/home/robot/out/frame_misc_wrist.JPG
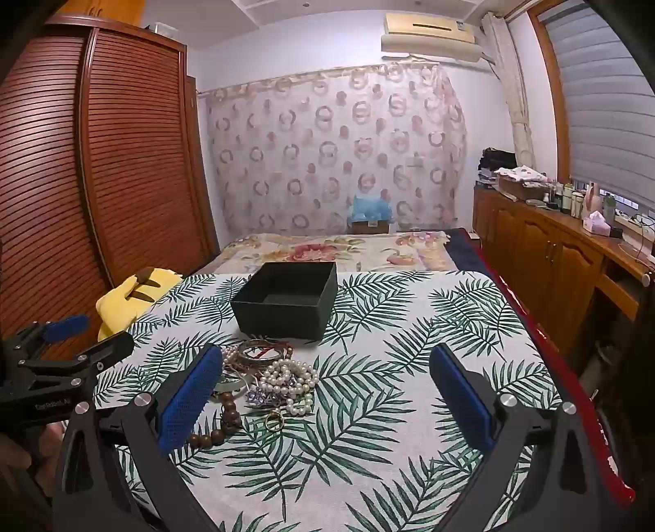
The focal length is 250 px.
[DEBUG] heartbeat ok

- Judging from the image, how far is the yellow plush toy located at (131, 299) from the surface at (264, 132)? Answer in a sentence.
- The distance from the yellow plush toy located at (131, 299) to the surface at (264, 132) is 1881 millimeters.
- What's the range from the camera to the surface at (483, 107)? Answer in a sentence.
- From the lens, the surface at (483, 107) is about 1528 millimeters away.
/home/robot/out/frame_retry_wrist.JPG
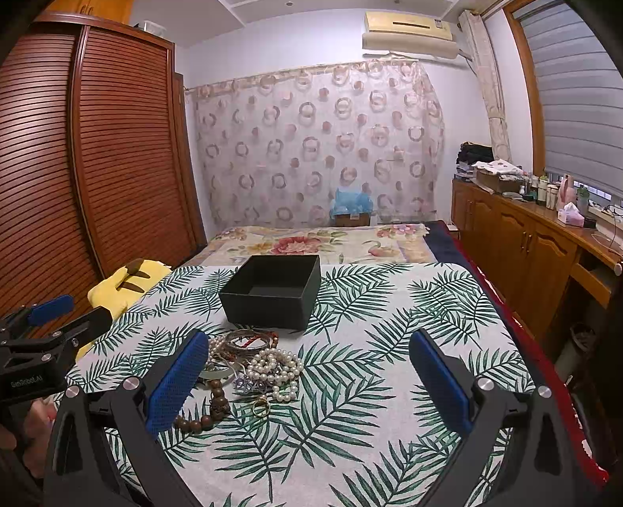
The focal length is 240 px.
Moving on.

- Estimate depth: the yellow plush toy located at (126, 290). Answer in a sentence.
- The z-distance from the camera to the yellow plush toy located at (126, 290) is 625 millimeters.
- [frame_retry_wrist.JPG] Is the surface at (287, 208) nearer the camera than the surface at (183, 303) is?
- no
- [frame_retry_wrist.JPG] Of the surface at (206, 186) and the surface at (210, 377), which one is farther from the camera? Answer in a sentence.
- Of the surface at (210, 377) and the surface at (206, 186), the one with the larger depth is the surface at (206, 186).
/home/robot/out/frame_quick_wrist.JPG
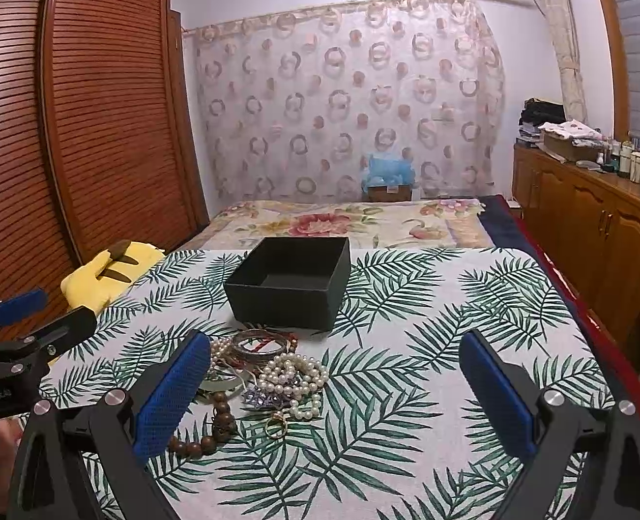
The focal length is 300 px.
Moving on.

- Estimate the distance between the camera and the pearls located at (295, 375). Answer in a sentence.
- In this image, the depth of the pearls located at (295, 375) is roughly 270 millimeters.
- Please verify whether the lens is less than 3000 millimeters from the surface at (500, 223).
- yes
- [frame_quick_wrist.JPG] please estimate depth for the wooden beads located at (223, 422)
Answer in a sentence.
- The wooden beads located at (223, 422) lie at roughly 229 millimeters from the camera.
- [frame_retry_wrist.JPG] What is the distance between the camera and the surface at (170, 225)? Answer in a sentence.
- The distance between the camera and the surface at (170, 225) comes out to 1198 millimeters.
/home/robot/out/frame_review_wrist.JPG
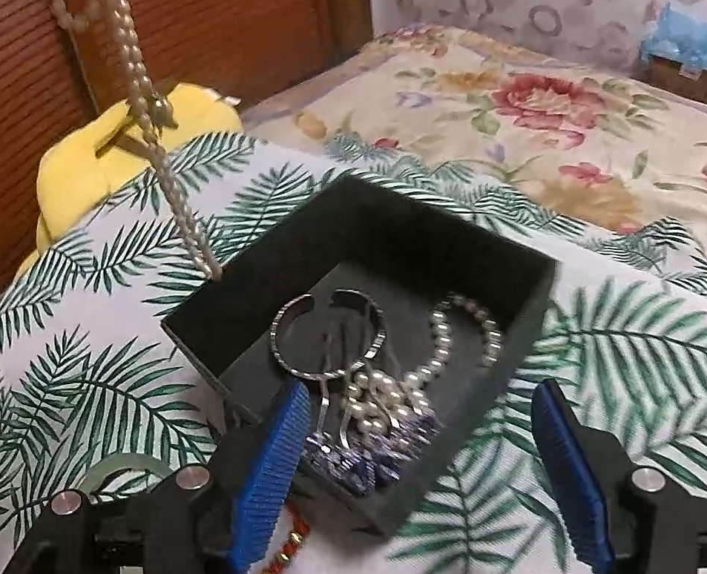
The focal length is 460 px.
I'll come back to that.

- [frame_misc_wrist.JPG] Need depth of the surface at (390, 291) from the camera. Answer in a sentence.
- The estimated depth of the surface at (390, 291) from the camera is 419 millimeters.
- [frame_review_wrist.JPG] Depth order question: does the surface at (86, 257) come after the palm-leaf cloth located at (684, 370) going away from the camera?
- yes
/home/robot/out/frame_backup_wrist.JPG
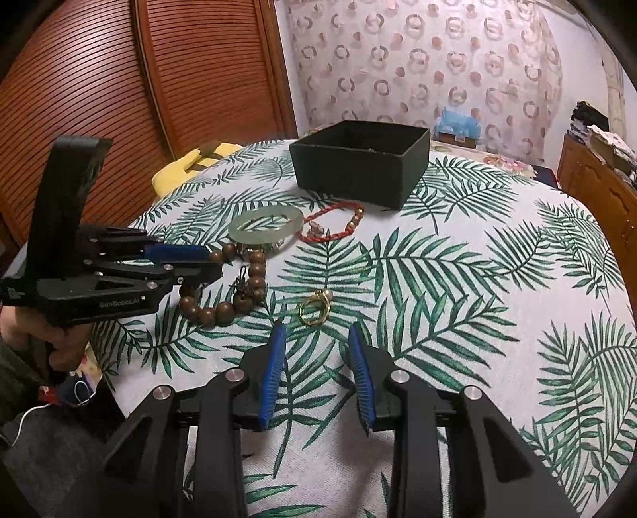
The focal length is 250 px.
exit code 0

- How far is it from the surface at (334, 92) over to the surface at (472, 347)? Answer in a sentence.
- The estimated distance from the surface at (472, 347) to the surface at (334, 92) is 2320 millimeters.
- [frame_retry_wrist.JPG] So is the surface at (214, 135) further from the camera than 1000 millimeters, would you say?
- yes
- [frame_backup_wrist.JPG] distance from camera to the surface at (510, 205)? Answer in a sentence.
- The surface at (510, 205) is at a depth of 210 millimeters.
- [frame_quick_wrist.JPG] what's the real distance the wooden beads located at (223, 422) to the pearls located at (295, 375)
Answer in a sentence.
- The pearls located at (295, 375) lie at a distance from the wooden beads located at (223, 422) of about 81 millimeters.
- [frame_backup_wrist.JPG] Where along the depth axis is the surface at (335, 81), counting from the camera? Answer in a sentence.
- The distance from the camera to the surface at (335, 81) is 1691 millimeters.
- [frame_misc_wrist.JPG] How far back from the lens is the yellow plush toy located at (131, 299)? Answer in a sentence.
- In camera coordinates, the yellow plush toy located at (131, 299) has a depth of 618 millimeters.
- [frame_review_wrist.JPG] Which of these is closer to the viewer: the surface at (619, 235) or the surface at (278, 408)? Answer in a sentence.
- The nearer to the camera, of the surface at (619, 235) and the surface at (278, 408), is the surface at (278, 408).
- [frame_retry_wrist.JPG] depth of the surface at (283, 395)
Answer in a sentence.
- Relative to the camera, the surface at (283, 395) sits at a depth of 230 millimeters.
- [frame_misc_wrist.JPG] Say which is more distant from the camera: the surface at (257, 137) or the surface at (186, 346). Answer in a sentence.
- When the surface at (257, 137) and the surface at (186, 346) are compared by camera distance, the farther is the surface at (257, 137).
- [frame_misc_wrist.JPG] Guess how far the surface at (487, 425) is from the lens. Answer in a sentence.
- Relative to the camera, the surface at (487, 425) sits at a depth of 55 millimeters.
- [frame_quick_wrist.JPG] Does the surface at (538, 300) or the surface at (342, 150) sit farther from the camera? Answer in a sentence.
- In terms of distance to the camera, between the surface at (538, 300) and the surface at (342, 150) the larger belongs to the surface at (342, 150).
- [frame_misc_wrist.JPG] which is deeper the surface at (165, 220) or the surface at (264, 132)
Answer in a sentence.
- Seen from the camera, of the surface at (165, 220) and the surface at (264, 132) the further one is the surface at (264, 132).
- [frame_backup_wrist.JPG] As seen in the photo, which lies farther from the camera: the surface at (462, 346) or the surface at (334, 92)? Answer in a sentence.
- Comparing the surface at (334, 92) and the surface at (462, 346), the more distant object is the surface at (334, 92).
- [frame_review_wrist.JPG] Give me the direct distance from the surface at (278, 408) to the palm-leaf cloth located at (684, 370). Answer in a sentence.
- A string stretched from the surface at (278, 408) to the palm-leaf cloth located at (684, 370) would measure 203 millimeters.
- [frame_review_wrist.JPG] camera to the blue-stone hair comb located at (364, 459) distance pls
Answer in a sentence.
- The range from the camera to the blue-stone hair comb located at (364, 459) is 182 millimeters.
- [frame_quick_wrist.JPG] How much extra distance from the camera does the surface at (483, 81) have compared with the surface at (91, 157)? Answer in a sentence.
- Relative to the surface at (91, 157), the surface at (483, 81) is further back by 836 millimeters.
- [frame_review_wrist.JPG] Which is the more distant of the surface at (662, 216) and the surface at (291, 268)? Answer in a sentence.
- Between the surface at (662, 216) and the surface at (291, 268), the object deeper in the scene is the surface at (662, 216).
